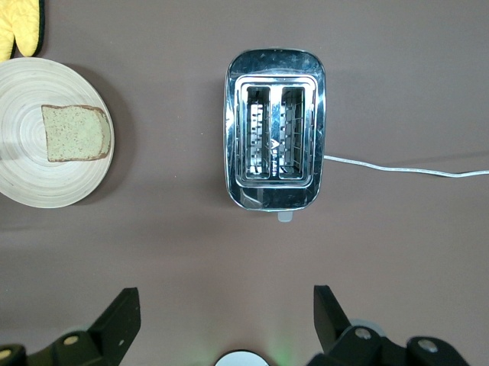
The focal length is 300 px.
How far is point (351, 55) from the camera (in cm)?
59.4
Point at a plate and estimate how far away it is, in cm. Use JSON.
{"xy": [24, 183], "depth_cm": 63.0}
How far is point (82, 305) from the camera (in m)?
0.695
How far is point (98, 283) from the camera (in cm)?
68.4
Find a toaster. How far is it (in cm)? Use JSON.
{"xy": [275, 130], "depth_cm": 44.8}
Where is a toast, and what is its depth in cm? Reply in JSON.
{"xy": [75, 133], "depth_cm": 59.2}
